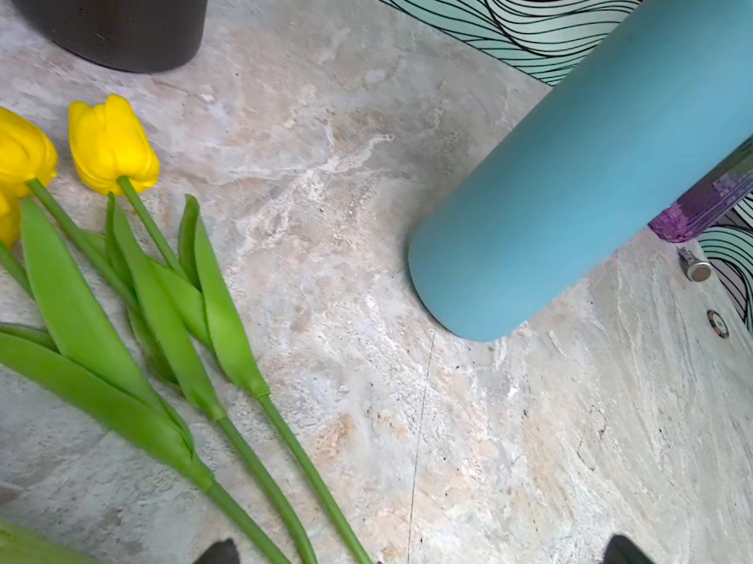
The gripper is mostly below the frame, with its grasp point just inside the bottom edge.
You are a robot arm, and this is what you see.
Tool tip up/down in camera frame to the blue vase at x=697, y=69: up
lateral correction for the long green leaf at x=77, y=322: 14 cm left
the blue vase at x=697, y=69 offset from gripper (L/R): 11 cm right
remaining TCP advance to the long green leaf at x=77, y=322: 9 cm
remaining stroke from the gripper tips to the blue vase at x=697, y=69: 14 cm
